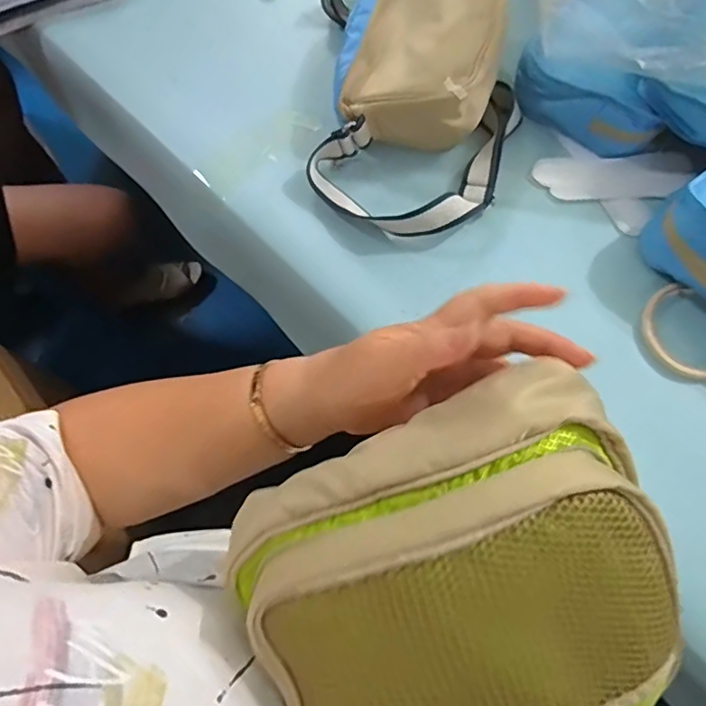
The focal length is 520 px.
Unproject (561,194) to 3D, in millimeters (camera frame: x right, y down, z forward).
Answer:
(216, -164, 524)

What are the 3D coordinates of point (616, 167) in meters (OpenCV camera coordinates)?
(0.277, -0.196, 0.529)

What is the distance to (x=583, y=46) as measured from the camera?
484 millimetres

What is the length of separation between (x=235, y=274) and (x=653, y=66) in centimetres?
46.7

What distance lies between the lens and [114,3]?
68.0cm

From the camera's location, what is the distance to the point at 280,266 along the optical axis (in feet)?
1.958

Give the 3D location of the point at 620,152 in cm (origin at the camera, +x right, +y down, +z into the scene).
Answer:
(28.5, -21.4, 53.2)

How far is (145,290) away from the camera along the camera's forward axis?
124.9cm

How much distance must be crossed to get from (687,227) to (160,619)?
483 millimetres

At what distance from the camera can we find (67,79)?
0.680 m

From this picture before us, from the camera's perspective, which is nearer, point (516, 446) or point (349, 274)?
point (516, 446)

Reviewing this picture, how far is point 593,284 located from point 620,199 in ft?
0.350

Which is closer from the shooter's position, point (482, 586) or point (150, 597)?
point (482, 586)

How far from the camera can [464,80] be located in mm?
481

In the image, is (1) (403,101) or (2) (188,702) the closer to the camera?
(2) (188,702)

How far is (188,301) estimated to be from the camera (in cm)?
131.5

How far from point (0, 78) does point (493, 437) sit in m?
1.281

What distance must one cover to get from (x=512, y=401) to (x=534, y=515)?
5.3 cm

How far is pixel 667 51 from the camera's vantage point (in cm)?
45.3

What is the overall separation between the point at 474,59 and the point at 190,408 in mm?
418

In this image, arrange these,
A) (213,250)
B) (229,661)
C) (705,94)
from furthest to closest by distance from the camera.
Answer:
(213,250)
(705,94)
(229,661)

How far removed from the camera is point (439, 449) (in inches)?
9.62

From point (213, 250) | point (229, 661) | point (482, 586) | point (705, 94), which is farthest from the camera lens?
point (213, 250)
